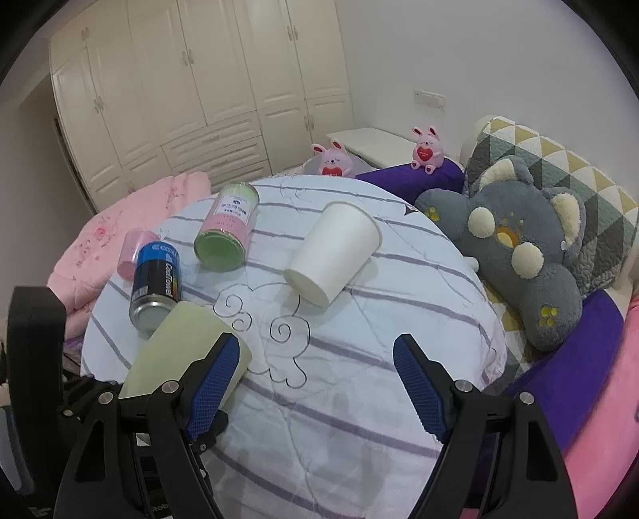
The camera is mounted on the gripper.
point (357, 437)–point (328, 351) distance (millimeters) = 78
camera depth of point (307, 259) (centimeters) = 21.3
